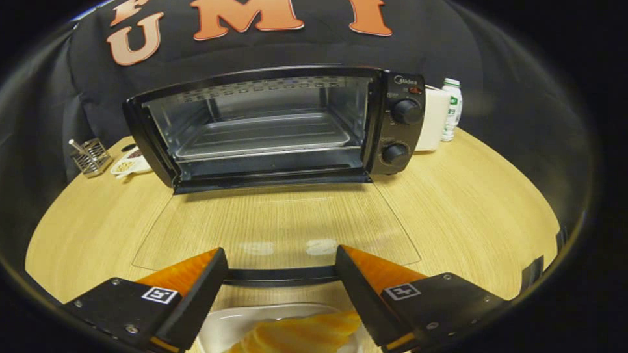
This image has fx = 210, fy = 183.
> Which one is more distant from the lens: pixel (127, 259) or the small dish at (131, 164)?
It's the small dish at (131, 164).
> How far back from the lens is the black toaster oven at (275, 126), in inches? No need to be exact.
13 in, roughly.
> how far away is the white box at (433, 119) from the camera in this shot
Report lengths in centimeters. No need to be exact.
Depth: 33 cm.
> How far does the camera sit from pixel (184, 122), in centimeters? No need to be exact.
I'd say 28 cm.
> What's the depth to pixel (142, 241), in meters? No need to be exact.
Somewhere near 0.21 m.
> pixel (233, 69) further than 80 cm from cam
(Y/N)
N.
